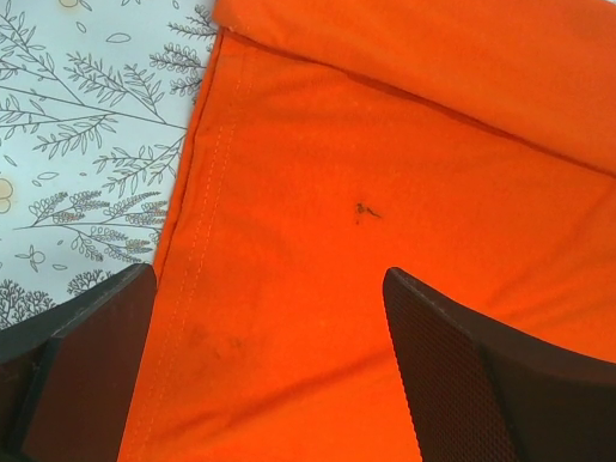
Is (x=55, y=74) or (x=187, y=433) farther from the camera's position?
(x=187, y=433)

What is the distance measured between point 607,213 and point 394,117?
151 mm

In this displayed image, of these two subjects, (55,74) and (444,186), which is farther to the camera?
(444,186)

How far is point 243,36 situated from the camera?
23.6 centimetres

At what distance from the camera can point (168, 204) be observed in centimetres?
23.1

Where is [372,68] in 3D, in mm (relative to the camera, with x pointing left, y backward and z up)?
(-34, -253, 87)

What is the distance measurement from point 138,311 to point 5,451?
0.07 meters

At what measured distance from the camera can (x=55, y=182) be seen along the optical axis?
0.708ft

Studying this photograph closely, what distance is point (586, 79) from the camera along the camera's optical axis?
0.29 meters

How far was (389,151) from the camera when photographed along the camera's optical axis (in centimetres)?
26.2

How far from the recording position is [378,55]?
0.25 metres

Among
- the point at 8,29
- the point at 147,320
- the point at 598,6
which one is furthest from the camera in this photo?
the point at 598,6

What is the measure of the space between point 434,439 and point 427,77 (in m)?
0.21

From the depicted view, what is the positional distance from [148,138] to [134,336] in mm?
128

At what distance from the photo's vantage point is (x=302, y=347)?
0.25 m

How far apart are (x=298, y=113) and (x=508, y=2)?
0.14 metres

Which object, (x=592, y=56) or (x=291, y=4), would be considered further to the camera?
(x=592, y=56)

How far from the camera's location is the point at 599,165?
296 millimetres

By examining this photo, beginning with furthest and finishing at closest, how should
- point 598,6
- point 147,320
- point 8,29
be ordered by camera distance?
1. point 598,6
2. point 8,29
3. point 147,320

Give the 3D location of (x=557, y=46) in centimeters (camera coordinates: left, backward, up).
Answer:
(-14.8, -28.7, 11.0)

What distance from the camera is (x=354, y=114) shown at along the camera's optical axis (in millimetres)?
255

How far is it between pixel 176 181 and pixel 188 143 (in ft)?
0.07

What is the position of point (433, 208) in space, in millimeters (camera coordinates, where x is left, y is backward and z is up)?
(-70, -270, 13)
